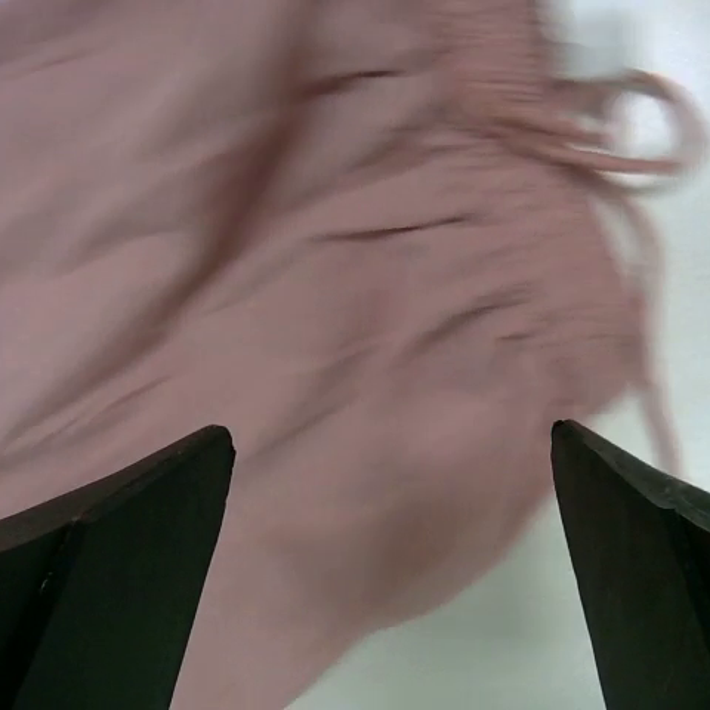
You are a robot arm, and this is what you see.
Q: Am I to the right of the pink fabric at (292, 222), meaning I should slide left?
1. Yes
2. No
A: 1.
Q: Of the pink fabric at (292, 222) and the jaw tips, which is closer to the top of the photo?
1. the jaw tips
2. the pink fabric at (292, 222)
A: 2.
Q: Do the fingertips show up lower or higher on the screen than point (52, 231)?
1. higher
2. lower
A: 2.
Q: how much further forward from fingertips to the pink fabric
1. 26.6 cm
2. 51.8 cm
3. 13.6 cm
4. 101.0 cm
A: 3.
